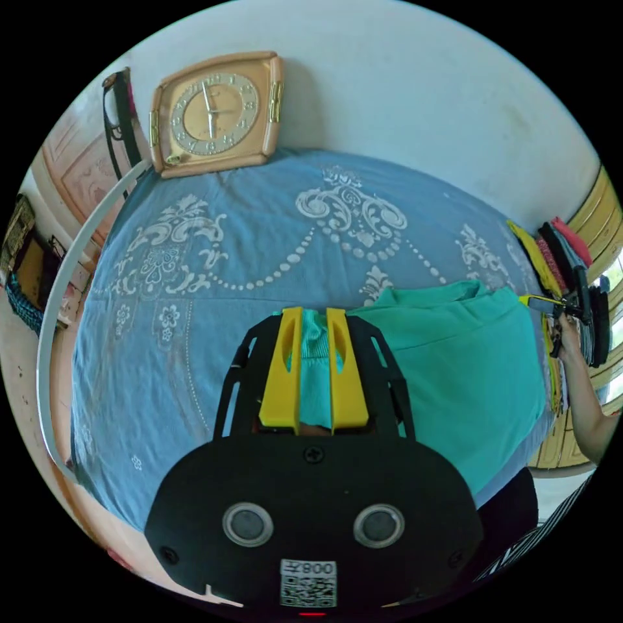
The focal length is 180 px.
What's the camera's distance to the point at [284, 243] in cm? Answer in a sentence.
From the lens, the point at [284, 243] is about 31.4 centimetres away.

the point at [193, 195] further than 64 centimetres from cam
Nope.

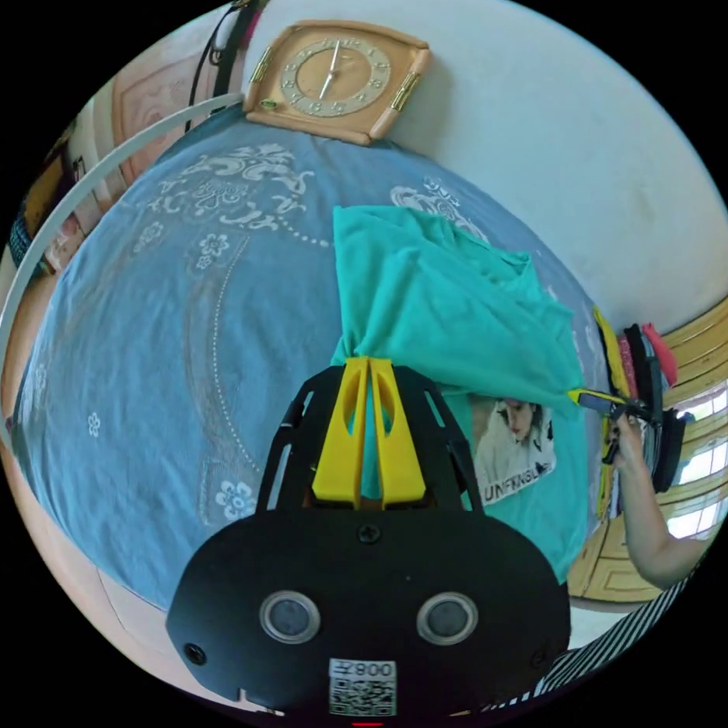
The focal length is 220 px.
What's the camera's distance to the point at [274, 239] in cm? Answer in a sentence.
From the lens, the point at [274, 239] is about 24.7 centimetres away.

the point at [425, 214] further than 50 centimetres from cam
Nope.

